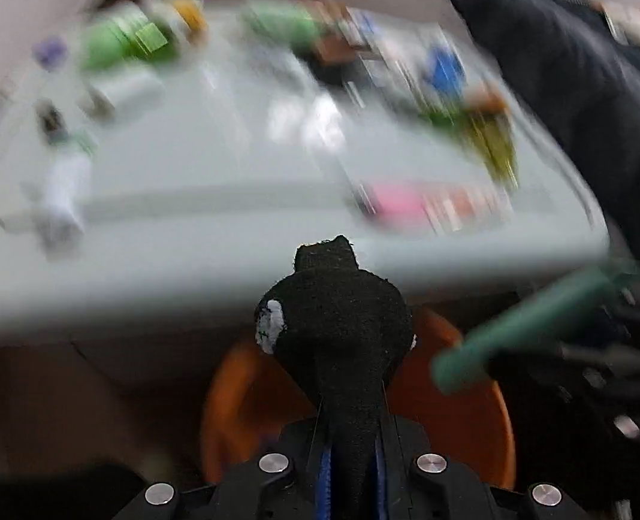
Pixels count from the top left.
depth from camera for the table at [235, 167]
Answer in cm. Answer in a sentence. Along the camera's viewing axis, the table at [235, 167] is 24.3cm out.
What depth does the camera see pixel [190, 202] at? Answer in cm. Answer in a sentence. Seen from the camera, pixel [190, 202] lies at a depth of 21.7cm.
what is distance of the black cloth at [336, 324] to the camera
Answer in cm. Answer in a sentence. The camera is separated from the black cloth at [336, 324] by 9.3cm.
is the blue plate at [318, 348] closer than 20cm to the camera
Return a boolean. There isn't a blue plate in this view.
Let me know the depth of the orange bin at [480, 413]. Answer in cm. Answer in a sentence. From the viewpoint of this photo, the orange bin at [480, 413] is 27.9cm away.
